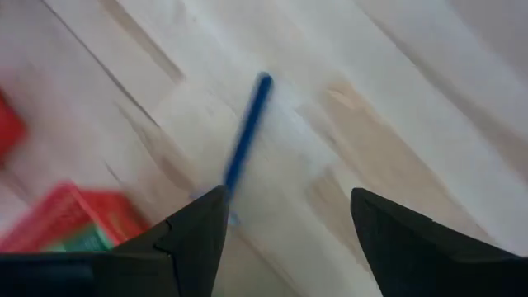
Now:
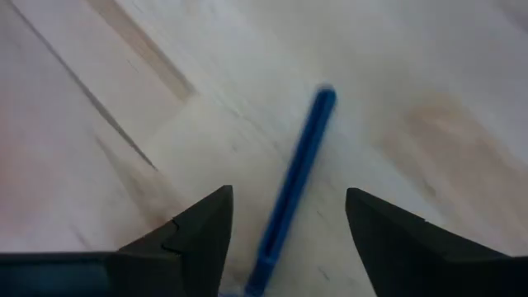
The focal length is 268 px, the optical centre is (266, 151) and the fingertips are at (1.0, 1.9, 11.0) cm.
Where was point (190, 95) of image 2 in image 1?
[181, 79]
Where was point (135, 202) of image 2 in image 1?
[148, 150]
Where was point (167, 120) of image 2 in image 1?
[166, 96]
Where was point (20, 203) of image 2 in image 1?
[66, 146]
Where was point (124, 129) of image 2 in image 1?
[138, 101]
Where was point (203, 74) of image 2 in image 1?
[188, 65]
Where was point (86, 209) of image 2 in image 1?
[112, 151]
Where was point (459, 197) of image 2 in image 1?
[350, 144]
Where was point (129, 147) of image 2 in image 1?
[143, 115]
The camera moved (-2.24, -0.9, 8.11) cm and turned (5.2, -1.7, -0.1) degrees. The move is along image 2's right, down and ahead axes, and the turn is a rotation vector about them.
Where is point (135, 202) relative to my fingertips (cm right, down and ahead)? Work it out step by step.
In image 1: (148, 150)
Lens distortion: small
Corrected for the turn = (148, 150) rotated by (-5.2, 1.7, 0.1) degrees = (157, 174)
Disparity in y = 174 - 202 = -28 px
Pixels from centre = 174 - 151 = 23 px
Depth = (focal length × move down - pixels from centre × move ahead) / disparity = (268 × (-0.9) - 23 × 8.11) / (-28) = (-241.2 - 186.53) / (-28) = -427.73 / (-28) = 15.3 cm
Right of the camera = (x - centre x) × depth / focal length = (135 - 266) × 15.3 / 268 = -7.5 cm
Down from the camera = (y - centre y) × depth / focal length = (202 - 151) × 15.3 / 268 = 2.9 cm
From the fingertips = (right, down, depth) - fingertips = (-7.5, 2.9, 15.3) - (1.0, 1.9, 11.0) = (-8.5, 1.0, 4.3) cm
Would closing now pinch that exact spot? no
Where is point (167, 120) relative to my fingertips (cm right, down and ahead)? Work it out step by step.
In image 1: (166, 96)
Lens distortion: small
Corrected for the turn = (166, 96) rotated by (-5.2, 1.7, 0.1) degrees = (176, 121)
Disparity in x = 176 - 167 = 9 px, too small to triangulate
Depth ≈ 14.4 cm
Right of the camera = (x - centre x) × depth / focal length = (167 - 266) × 14.4 / 268 = -5.3 cm
Down from the camera = (y - centre y) × depth / focal length = (120 - 151) × 14.4 / 268 = -1.7 cm
From the fingertips = (right, down, depth) - fingertips = (-5.3, -1.7, 14.4) - (1.0, 1.9, 11.0) = (-6.3, -3.6, 3.4) cm
Would closing now pinch that exact spot? no
